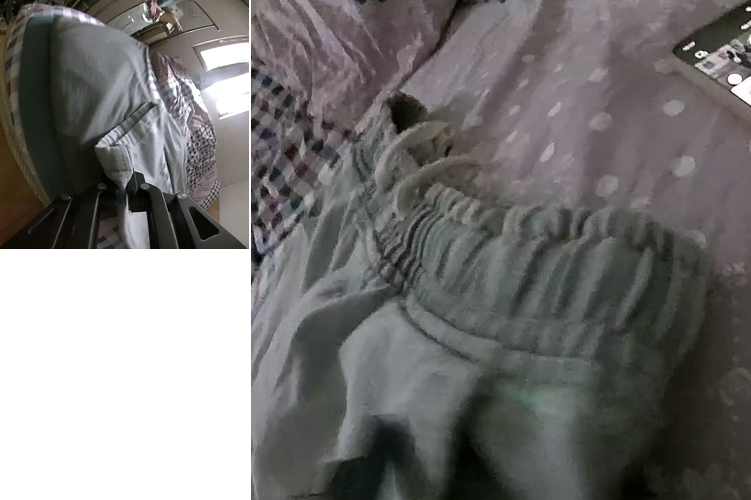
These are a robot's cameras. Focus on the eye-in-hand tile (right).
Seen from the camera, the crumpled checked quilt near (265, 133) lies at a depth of 73.5 cm.
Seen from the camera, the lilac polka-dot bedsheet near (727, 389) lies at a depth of 9.6 cm.
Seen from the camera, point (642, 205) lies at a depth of 14.1 cm.
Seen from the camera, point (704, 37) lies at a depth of 15.5 cm.
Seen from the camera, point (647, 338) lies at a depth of 9.7 cm.
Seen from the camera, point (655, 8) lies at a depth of 19.1 cm.
